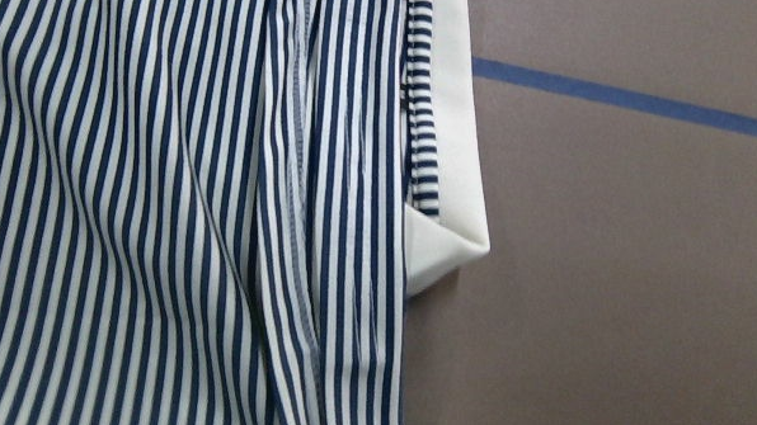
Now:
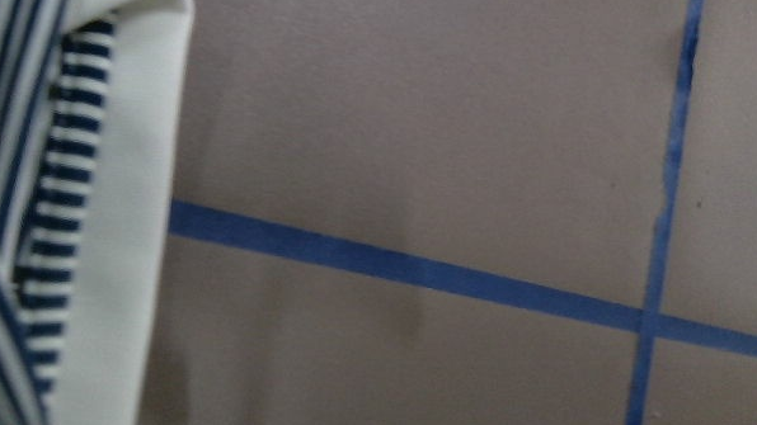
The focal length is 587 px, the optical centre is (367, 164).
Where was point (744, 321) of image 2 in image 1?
out of view
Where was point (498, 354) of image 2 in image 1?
[710, 157]
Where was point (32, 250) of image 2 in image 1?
[407, 73]
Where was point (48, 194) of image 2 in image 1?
[411, 43]
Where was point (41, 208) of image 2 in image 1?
[409, 50]
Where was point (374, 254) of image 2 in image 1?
[599, 87]
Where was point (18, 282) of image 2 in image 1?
[404, 88]
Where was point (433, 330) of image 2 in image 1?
[654, 137]
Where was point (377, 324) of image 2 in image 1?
[613, 131]
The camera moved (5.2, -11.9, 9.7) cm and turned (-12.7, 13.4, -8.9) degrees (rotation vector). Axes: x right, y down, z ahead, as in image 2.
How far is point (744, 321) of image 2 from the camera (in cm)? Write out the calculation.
In image 1: out of view, so can't triangulate
Depth ≈ 27.8 cm
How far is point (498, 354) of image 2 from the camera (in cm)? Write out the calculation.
In image 1: (710, 157)
Lens distortion: small
Corrected for the turn = (710, 157) rotated by (12.7, -13.4, 8.9) degrees = (556, 71)
Disparity in y = 71 - 354 = -283 px
Pixels from centre = 71 - 164 = -93 px
Depth = (focal length * move down - pixels from centre * move ahead) / disparity = (587 * (-11.9) - (-93) * 9.7) / (-283) = (-6985.3 - (-902.1)) / (-283) = -6083.2 / (-283) = 21.5 cm
